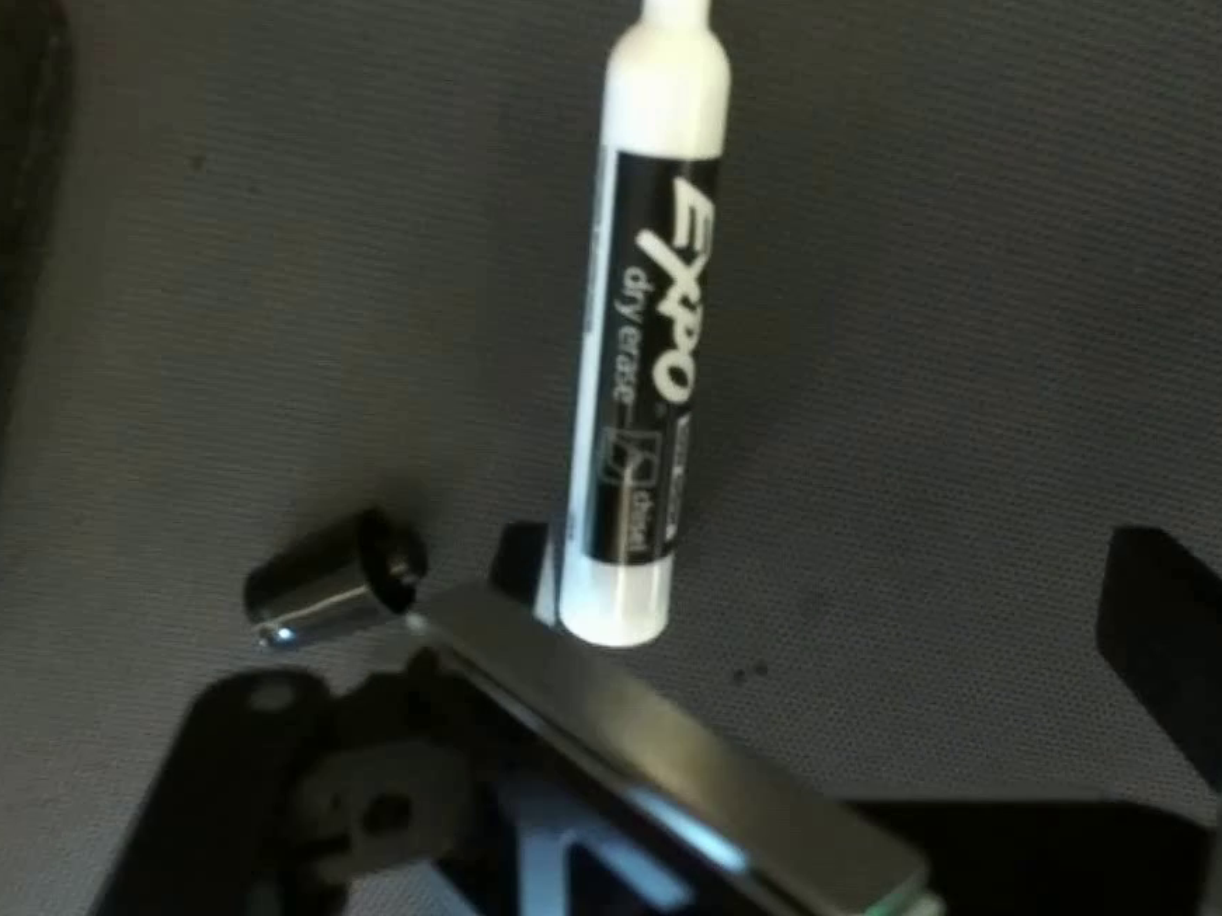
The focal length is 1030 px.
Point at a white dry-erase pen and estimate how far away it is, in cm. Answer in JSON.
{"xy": [667, 90], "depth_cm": 13.9}
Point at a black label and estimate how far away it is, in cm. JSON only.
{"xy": [661, 219], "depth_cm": 14.4}
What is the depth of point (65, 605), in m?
0.186
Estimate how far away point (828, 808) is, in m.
0.081
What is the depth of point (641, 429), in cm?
15.5
